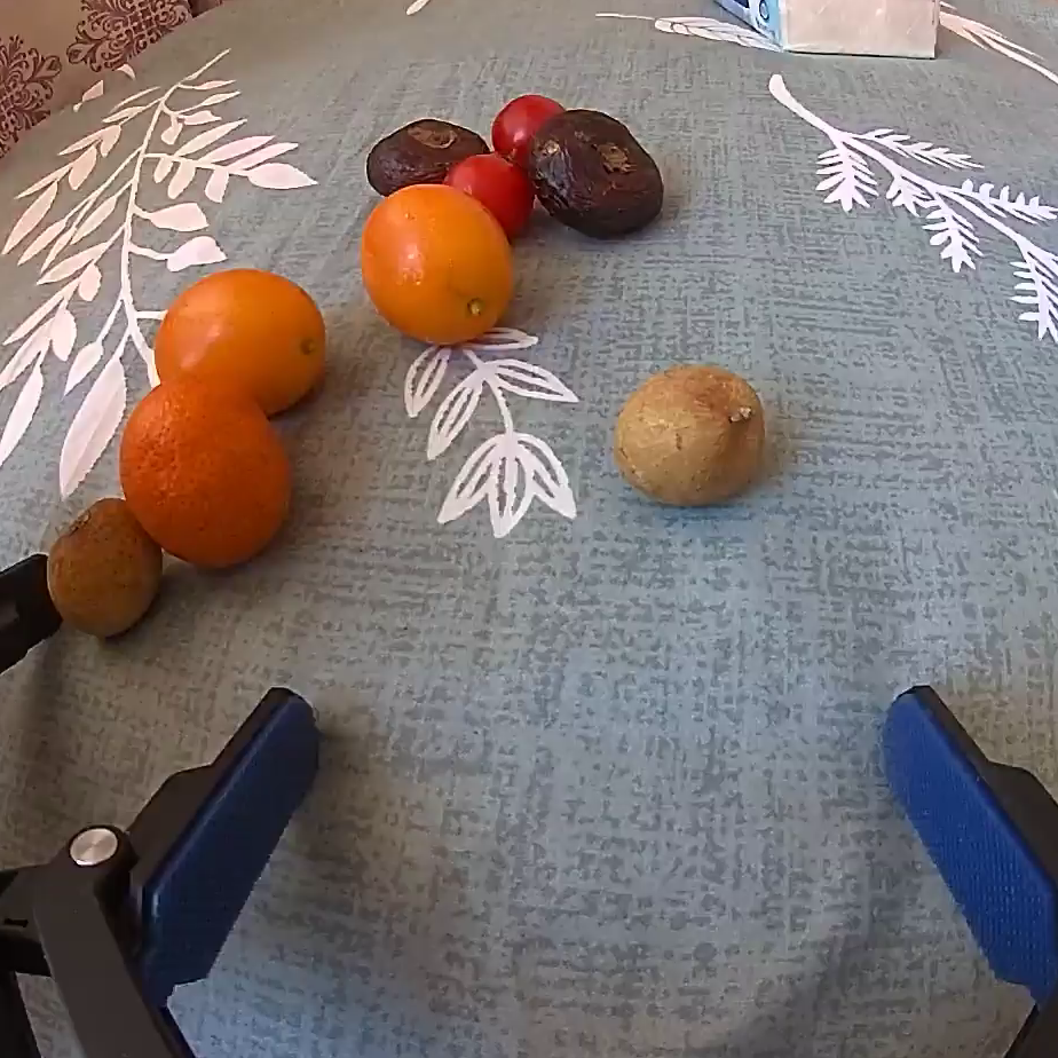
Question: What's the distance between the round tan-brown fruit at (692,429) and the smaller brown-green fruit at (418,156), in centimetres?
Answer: 14.0

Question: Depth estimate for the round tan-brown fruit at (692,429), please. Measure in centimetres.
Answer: 12.2

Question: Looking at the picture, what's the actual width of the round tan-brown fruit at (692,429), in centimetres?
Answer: 2.7

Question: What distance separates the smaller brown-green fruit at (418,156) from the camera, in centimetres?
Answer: 19.6

